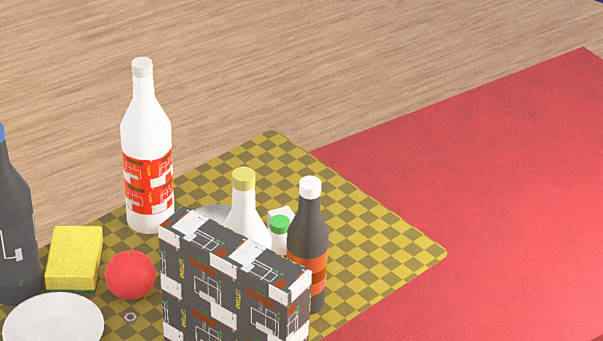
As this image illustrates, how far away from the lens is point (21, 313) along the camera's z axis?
5.833 ft

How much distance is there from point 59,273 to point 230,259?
0.435 metres

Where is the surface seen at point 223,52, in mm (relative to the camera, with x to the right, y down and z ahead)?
(-234, -354, 3700)

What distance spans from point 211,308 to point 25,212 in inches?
13.53

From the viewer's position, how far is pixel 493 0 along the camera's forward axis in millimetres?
3991

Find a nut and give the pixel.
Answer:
[131,320]

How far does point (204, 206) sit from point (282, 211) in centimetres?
12.5

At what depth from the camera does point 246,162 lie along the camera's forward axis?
209.3cm

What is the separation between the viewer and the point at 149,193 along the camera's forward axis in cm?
189.2

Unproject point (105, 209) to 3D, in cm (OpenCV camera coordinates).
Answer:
(-49.9, 9.9, 312.8)

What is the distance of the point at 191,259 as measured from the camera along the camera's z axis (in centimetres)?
151.9

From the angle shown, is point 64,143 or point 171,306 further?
point 64,143

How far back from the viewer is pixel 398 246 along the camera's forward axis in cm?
194.2

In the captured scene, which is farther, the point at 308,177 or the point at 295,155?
the point at 295,155

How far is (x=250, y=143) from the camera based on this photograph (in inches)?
84.04

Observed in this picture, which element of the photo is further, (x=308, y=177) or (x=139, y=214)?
(x=139, y=214)

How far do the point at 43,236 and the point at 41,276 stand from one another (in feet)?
4.056

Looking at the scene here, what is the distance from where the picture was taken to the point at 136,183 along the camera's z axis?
1.883 meters
